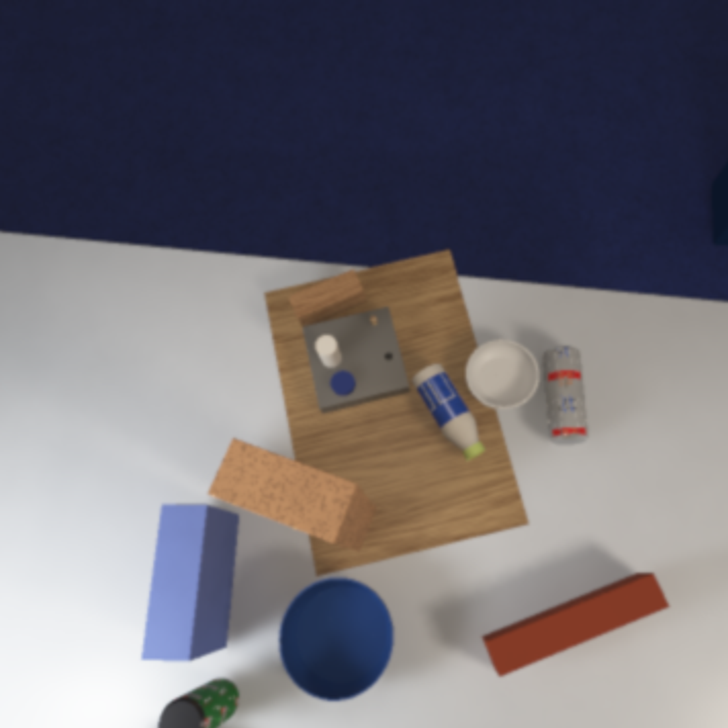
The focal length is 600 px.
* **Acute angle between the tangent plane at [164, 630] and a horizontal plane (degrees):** 0°
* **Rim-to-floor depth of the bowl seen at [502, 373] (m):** 0.02 m
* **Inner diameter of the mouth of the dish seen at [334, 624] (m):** 0.14 m
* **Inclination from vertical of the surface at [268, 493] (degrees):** 90°
